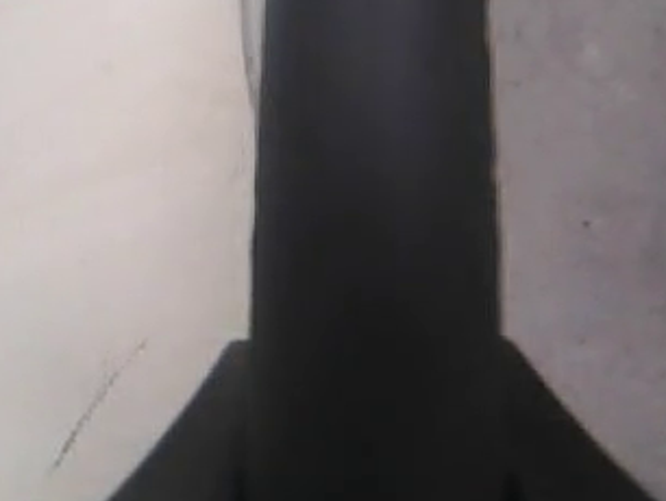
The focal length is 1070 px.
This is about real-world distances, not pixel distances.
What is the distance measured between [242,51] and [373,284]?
168 millimetres

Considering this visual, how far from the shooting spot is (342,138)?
0.270ft

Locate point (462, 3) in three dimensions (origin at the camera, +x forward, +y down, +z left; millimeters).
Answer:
(86, -20, -11)

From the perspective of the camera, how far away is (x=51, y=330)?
31.9cm

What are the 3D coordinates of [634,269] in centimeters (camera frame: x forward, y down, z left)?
(14.7, 0.2, -4.1)

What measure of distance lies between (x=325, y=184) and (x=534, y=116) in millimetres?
86

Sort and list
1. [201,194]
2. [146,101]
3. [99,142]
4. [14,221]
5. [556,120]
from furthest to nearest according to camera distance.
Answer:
[14,221] > [99,142] > [146,101] > [201,194] > [556,120]

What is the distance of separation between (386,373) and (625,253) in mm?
78

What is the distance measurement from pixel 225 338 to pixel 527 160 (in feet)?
0.333

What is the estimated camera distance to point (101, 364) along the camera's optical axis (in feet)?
0.956

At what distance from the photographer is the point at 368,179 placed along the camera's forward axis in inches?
3.20

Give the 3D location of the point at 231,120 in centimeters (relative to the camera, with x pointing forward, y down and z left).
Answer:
(24.4, -2.9, 2.3)

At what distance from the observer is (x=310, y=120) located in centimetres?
8.4

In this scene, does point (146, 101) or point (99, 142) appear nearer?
point (146, 101)

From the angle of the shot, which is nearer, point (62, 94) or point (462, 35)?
point (462, 35)

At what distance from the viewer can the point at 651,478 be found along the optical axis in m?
0.139

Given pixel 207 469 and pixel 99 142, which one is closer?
pixel 207 469

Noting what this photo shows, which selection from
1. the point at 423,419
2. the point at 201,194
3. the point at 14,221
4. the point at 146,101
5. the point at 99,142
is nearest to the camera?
the point at 423,419

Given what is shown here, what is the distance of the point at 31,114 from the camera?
1.117ft

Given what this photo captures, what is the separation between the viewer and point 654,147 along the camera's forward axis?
14.5cm

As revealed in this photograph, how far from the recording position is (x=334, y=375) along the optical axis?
0.265 feet

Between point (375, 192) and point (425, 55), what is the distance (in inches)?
0.47

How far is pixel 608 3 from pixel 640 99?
0.61 inches
